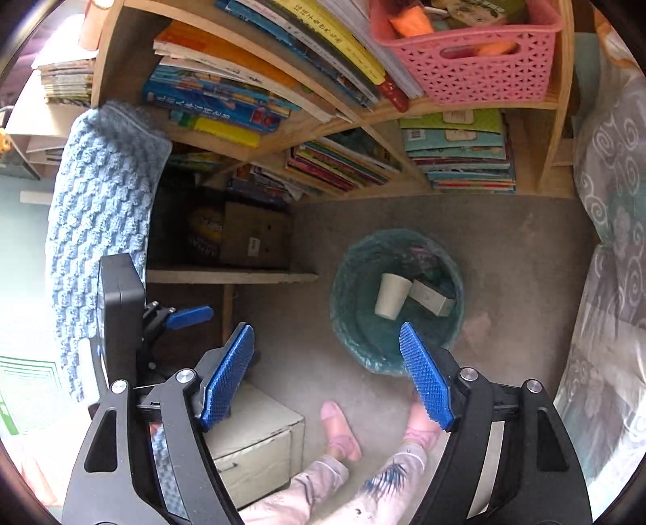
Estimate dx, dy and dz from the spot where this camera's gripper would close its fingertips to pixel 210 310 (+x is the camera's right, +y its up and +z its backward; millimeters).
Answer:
(-138, -19, -140)

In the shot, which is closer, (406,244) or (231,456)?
(406,244)

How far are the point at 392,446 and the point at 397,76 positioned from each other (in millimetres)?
883

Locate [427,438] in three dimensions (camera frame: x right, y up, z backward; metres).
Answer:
(0.260, -0.447, -0.479)

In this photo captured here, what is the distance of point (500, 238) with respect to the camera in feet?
1.590

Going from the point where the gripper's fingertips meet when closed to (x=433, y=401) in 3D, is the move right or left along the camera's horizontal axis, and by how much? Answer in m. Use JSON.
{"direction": "right", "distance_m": 0.038}

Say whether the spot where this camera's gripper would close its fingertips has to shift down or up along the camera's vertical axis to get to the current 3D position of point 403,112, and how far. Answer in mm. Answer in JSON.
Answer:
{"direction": "up", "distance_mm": 235}

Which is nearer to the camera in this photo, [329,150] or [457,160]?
[457,160]

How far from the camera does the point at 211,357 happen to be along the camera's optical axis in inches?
3.46

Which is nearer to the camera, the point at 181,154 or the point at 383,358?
the point at 383,358

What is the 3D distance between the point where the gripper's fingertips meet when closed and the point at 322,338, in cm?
70.9

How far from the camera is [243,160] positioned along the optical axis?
495 millimetres

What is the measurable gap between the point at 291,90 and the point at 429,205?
1.602 ft

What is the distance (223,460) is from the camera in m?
0.541

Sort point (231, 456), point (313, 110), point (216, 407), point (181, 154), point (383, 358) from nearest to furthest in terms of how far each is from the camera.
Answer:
point (216, 407) < point (313, 110) < point (383, 358) < point (181, 154) < point (231, 456)

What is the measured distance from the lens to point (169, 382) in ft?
0.224

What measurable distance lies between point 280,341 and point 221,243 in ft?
1.497

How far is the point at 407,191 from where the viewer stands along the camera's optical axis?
25.41 inches

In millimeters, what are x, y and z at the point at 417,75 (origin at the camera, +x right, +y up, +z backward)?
(93, 191, -185)

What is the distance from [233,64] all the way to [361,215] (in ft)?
1.948

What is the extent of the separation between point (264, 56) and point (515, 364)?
2.399ft

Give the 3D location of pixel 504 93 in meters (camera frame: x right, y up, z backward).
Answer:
(0.191, 0.183, -0.164)

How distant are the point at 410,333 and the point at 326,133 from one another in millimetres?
358

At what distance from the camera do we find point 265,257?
2.733ft

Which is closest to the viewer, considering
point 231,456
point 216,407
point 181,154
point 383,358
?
point 216,407

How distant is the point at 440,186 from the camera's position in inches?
21.70

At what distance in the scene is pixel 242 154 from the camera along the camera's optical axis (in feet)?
1.576
